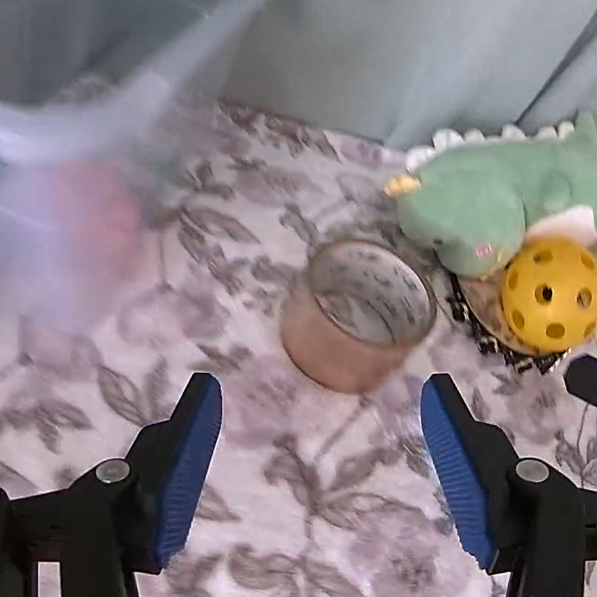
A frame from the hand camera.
The green plush dinosaur at (470, 197) stays put; if you carried the brown tape roll at (359, 307) there, would you move it right or left across the image? -> right
Is the brown tape roll at (359, 307) narrower than a width of 2 inches? Reply YES or NO. -> NO
left or right: which way does the floral cloth at (321, 589) go to reach the yellow holed ball at (552, 290)? -> right
To drag the floral cloth at (321, 589) across to the brown tape roll at (359, 307), does it go up or down in the image? -> up
